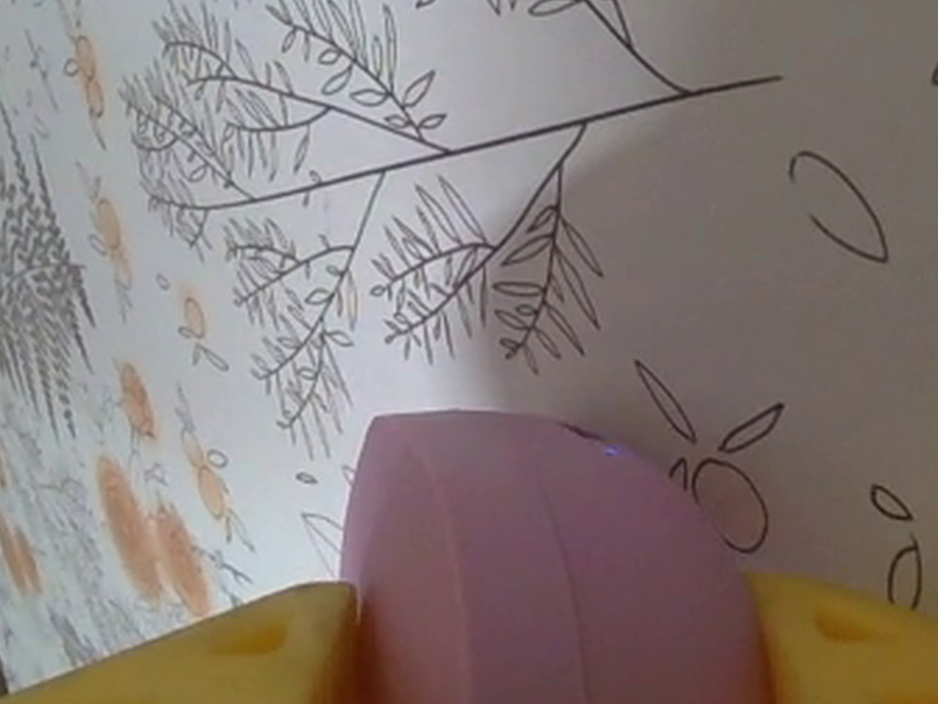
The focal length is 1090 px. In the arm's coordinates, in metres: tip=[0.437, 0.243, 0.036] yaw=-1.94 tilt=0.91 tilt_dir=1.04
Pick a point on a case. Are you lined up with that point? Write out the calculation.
Case: pixel (556, 638)
Going straight down, the gripper lands at: (549, 629)
Offset right in the picture ≈ 0.011 m
Offset up in the picture ≈ 0.010 m
Picture right, in the arm's axes = (cos(yaw), sin(yaw)) = (cos(-1.94), sin(-1.94)) = (-0.361, -0.933)
Picture up, in the arm's axes = (-sin(yaw), cos(yaw)) = (0.933, -0.361)
Move = offset right × picture right + offset up × picture up = 0.011 × (-0.361, -0.933) + 0.010 × (0.933, -0.361) = (0.005, -0.014) m
New position = tip + move = (0.437, 0.243) + (0.005, -0.014) = (0.442, 0.229) m
Length of the move = √(0.005² + (-0.014)²) = 0.015 m
Lined up (within 0.02 m)? 0.015 < 0.02, so yes
